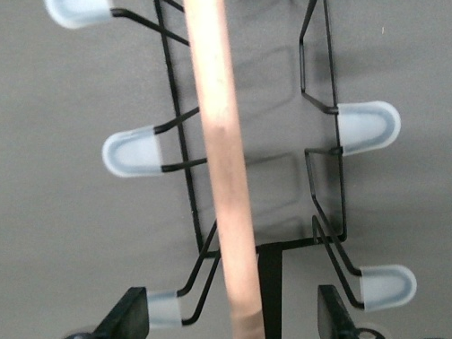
**Compute the depth of the rod in camera coordinates.**
124 mm

**How far is the rod from the tool's pointing line, up or down, in the wrist camera image?**
70 mm up

